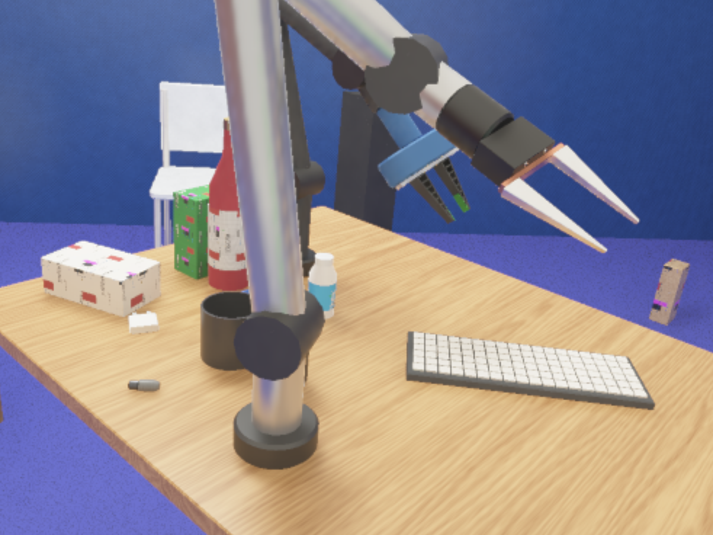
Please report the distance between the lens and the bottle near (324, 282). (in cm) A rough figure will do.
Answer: 110 cm
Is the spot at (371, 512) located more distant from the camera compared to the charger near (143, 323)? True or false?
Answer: false
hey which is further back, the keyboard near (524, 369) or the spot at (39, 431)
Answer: the spot at (39, 431)
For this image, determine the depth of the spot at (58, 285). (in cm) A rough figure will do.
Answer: 111 cm
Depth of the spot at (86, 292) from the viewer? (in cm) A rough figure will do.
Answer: 109 cm
